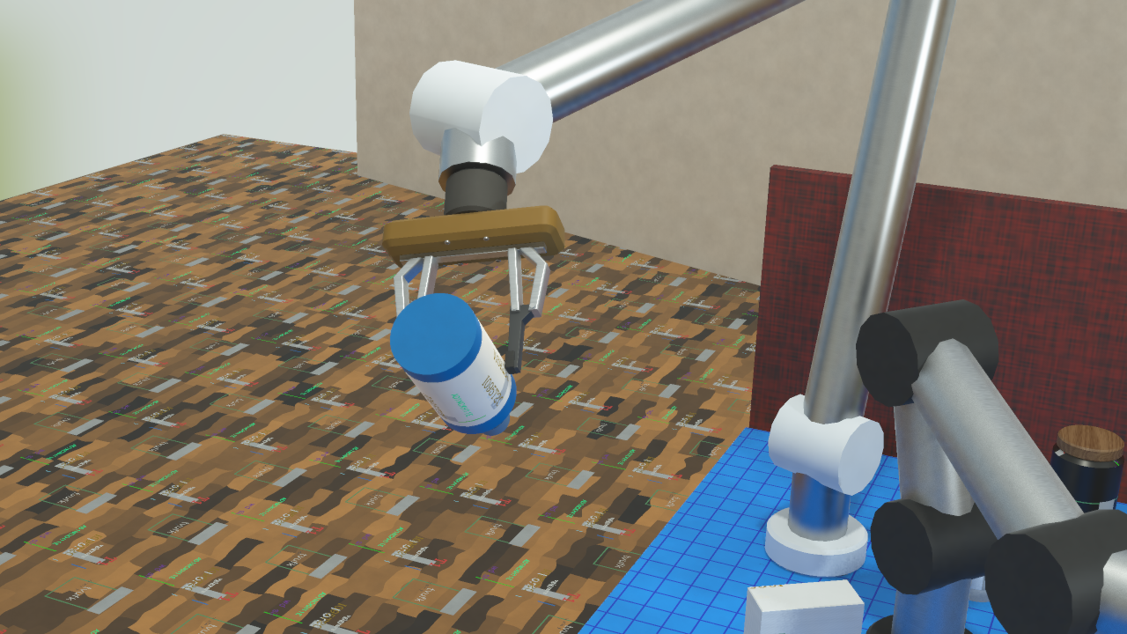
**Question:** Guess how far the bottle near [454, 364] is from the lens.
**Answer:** about 1.05 m

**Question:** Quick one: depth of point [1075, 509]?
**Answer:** about 1.09 m

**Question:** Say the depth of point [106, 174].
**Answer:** about 6.37 m

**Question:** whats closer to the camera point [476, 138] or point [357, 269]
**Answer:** point [476, 138]

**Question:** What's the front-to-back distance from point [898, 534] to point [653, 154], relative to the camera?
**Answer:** about 3.99 m

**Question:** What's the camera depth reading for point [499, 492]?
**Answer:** about 3.51 m

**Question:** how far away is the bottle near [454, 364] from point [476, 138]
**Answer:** about 0.24 m

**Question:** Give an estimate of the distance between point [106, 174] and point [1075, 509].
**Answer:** about 5.88 m

